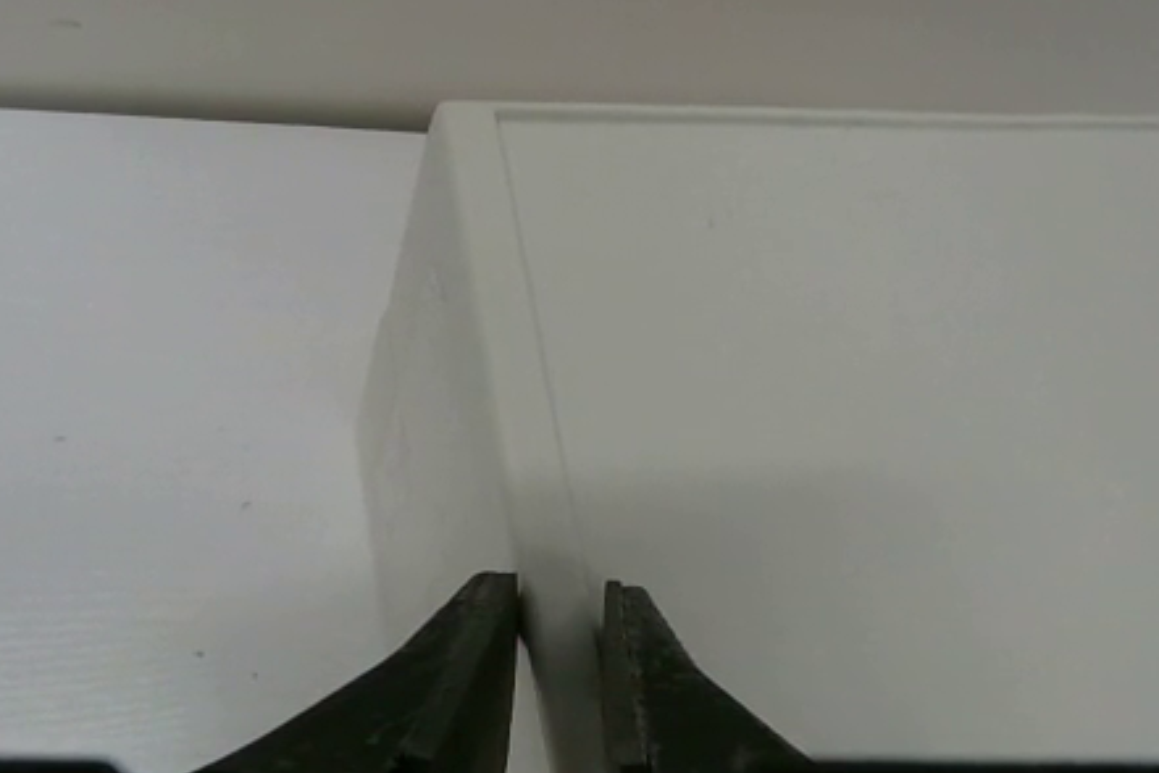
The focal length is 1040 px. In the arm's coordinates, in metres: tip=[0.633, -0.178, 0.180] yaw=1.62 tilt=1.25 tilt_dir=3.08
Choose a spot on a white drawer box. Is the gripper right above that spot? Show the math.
White drawer box: at (999, 440)
Spot straight below the gripper: (551, 606)
Error right in the picture ~ 0.079 m
Error up in the picture ~ 0.034 m
Picture right, in the arm's axes = (cos(yaw), sin(yaw)) = (cos(1.62), sin(1.62)) = (-0.049, 0.999)
Picture up, in the arm's axes = (-sin(yaw), cos(yaw)) = (-0.999, -0.049)
Move = error right * picture right + error up * picture up = 0.079 * (-0.049, 0.999) + 0.034 * (-0.999, -0.049) = (-0.038, 0.077) m
Target = tip + move = (0.633, -0.178) + (-0.038, 0.077) = (0.595, -0.101) m
Distance to move = sqrt((-0.038)**2 + 0.077**2) = 0.086 m
Lined up (within 0.02 m)? 0.086 >= 0.02, so no
